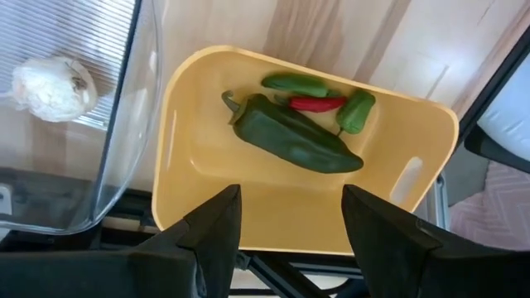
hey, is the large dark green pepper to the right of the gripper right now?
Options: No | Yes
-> Yes
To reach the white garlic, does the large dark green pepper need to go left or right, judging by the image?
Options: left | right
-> left
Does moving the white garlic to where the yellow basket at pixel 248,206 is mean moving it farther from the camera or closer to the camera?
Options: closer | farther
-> farther
